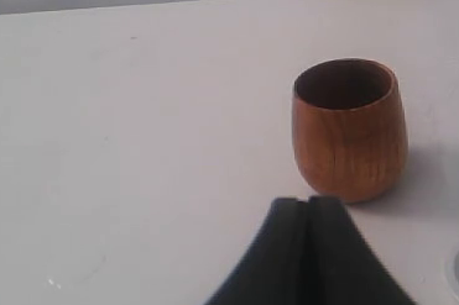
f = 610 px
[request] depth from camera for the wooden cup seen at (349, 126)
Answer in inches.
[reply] 14 in
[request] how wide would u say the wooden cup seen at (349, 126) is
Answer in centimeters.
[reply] 7 cm
